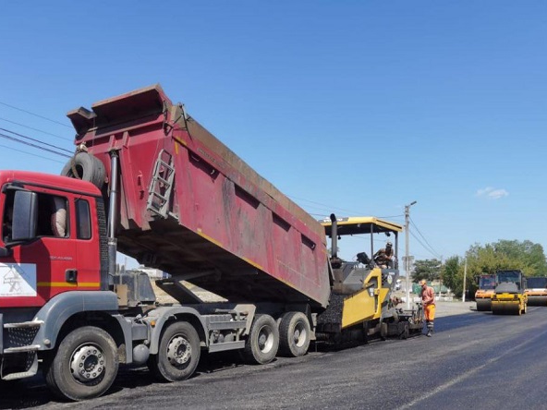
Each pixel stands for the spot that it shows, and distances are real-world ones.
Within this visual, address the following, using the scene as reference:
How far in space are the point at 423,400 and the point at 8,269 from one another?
4838 mm

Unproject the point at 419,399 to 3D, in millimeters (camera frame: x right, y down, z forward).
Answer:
(1683, 2253, 6522)

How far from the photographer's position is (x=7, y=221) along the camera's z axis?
231 inches

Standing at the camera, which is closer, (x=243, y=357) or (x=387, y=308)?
(x=243, y=357)

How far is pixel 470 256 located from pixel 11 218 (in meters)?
65.8

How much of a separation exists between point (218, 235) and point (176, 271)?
5.97 ft

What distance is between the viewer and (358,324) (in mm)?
12055

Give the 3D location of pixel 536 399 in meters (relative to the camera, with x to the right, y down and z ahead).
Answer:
(3.11, 2.30, 6.72)

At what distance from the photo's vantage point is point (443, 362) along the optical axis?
374 inches

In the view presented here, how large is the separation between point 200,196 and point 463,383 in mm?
4393

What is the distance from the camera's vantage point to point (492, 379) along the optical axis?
789cm

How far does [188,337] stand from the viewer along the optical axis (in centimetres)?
792

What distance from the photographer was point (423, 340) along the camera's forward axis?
13460mm

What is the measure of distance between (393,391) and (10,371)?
4492mm

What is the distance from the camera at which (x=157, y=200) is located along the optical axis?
7228 millimetres

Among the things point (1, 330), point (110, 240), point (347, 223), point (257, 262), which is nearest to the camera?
point (1, 330)

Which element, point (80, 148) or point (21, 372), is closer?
point (21, 372)

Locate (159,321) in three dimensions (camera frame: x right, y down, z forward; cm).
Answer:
(-153, 157, 741)

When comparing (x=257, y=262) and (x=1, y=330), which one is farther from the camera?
(x=257, y=262)

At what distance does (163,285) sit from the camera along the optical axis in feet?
30.7

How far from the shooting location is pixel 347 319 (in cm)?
1120

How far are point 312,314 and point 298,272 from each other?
4.33 ft

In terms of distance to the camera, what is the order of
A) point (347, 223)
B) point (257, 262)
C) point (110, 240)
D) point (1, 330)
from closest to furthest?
point (1, 330) → point (110, 240) → point (257, 262) → point (347, 223)
